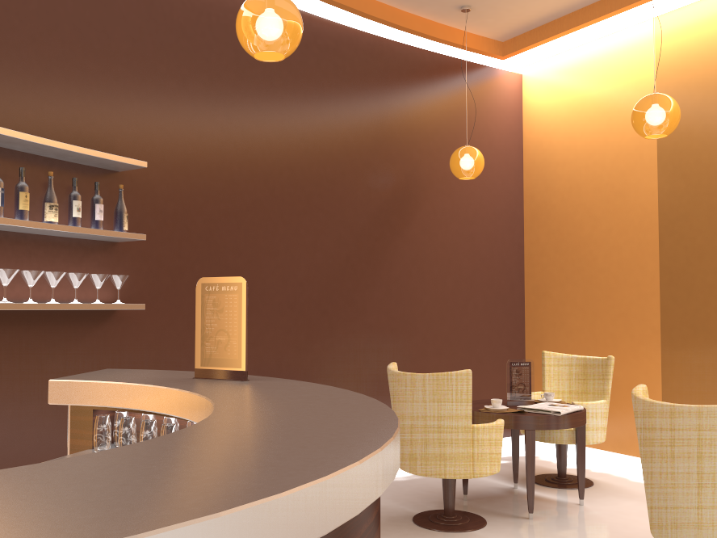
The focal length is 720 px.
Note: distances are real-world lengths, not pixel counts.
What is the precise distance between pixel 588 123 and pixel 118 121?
4.35 m

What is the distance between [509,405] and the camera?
521 cm

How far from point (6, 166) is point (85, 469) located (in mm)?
3021

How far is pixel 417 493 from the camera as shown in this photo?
5343 millimetres

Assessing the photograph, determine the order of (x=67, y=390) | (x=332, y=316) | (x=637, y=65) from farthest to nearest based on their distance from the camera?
1. (x=637, y=65)
2. (x=332, y=316)
3. (x=67, y=390)

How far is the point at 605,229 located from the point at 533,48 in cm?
186

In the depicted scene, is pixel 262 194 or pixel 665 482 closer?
pixel 665 482

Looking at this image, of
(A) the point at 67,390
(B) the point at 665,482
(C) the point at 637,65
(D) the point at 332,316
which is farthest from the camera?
(C) the point at 637,65

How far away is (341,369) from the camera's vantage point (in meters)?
5.97

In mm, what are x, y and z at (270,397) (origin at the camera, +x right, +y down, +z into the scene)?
(-285, 417, 2321)

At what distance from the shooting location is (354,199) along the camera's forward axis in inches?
242

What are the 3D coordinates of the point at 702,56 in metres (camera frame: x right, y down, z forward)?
(2.77, -1.71, 5.86)

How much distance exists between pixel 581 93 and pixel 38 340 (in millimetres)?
5277

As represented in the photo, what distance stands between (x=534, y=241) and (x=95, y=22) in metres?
4.64

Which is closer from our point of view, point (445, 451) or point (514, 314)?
point (445, 451)

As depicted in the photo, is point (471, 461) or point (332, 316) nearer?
point (471, 461)

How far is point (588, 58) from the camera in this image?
22.3 ft

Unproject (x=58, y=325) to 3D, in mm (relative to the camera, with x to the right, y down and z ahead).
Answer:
(-1723, 327, 4064)

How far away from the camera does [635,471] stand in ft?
20.1

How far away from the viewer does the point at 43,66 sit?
4.02 m

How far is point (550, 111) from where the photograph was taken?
7.16 metres

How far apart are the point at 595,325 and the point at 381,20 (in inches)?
132

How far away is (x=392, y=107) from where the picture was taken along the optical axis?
6.46 m
